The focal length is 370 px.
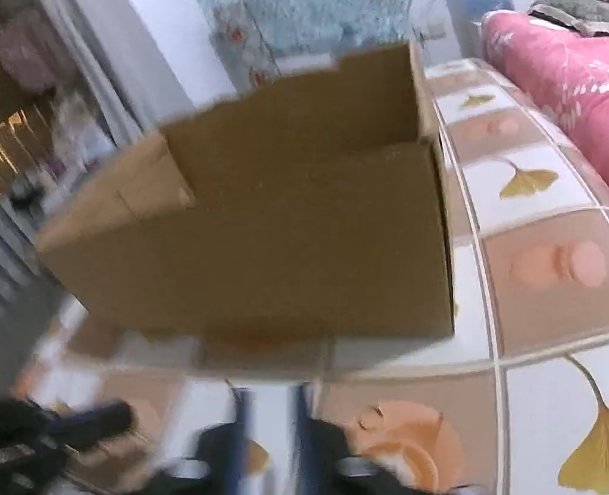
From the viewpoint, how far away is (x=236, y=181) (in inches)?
16.39

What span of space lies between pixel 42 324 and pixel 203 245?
5.944 feet

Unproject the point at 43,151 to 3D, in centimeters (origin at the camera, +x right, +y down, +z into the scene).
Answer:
(-190.4, -81.5, 218.0)

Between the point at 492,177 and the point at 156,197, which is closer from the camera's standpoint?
the point at 492,177

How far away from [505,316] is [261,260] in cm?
13.3

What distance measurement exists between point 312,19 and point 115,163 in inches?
76.23

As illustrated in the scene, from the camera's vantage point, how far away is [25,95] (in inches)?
79.81

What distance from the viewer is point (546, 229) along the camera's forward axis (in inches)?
7.83

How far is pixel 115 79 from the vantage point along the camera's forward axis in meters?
1.594

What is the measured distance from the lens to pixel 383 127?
33.2 cm

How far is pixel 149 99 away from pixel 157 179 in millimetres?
1641

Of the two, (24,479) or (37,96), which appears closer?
(24,479)

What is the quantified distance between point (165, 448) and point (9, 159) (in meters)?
2.794

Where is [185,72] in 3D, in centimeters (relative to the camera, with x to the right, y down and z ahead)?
(-59.3, -95.3, 171.9)

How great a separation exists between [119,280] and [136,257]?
0.131 feet

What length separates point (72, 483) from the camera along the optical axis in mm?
183

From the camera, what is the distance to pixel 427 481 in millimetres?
130

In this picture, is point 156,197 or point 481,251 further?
point 156,197

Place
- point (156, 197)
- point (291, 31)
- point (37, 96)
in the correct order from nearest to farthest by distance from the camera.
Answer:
point (156, 197)
point (291, 31)
point (37, 96)

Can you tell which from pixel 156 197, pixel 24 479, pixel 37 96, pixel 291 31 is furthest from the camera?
pixel 37 96

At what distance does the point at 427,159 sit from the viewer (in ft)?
0.397

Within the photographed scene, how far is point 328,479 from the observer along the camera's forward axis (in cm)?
6.9

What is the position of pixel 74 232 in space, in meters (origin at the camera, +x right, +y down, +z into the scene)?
(-0.203, -0.021, 0.281)
